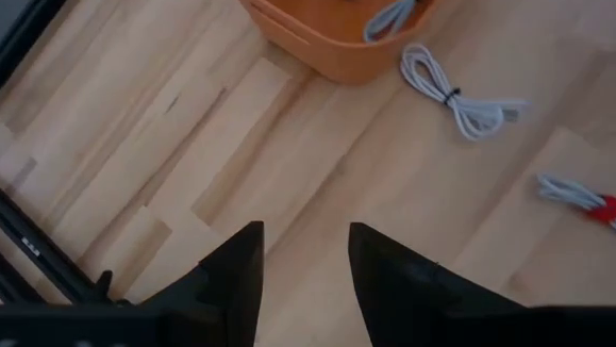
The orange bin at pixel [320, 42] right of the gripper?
yes
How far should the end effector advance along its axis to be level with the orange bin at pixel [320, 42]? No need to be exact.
17 centimeters
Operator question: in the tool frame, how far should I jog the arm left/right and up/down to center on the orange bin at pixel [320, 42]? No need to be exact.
2 centimeters right, 6 centimeters up
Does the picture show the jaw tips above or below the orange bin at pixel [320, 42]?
below
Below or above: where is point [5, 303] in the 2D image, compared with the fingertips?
below
